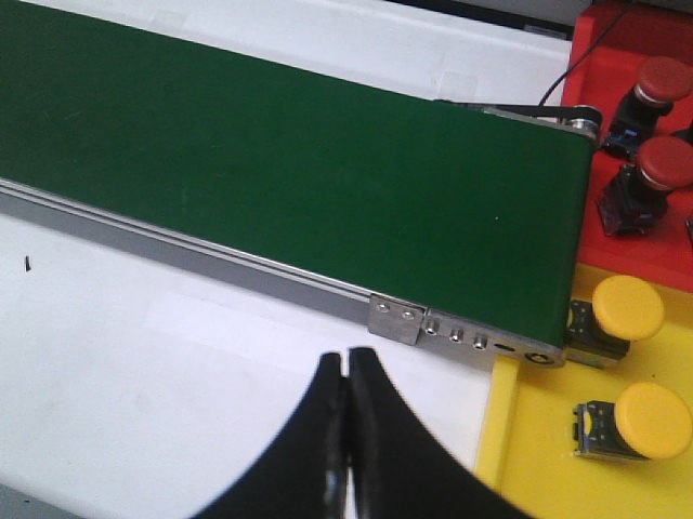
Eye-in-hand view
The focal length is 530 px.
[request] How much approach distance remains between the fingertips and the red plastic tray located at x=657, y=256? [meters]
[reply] 0.267
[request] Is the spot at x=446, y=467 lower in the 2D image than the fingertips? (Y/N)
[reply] Y
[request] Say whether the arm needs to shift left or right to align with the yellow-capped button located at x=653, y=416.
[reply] right
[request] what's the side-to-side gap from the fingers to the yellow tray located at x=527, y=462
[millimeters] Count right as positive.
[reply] +110
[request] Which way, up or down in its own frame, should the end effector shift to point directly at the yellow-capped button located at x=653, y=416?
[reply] down
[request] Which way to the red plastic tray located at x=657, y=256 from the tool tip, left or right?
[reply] right
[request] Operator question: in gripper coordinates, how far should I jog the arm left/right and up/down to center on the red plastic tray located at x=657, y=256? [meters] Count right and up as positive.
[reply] (+0.223, -0.073)
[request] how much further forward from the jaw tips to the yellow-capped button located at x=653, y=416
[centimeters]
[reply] 12.6
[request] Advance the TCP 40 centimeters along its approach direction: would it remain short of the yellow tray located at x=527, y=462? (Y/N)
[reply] N
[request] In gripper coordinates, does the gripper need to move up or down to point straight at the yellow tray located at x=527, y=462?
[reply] down
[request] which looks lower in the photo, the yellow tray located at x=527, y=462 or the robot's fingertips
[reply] the yellow tray located at x=527, y=462
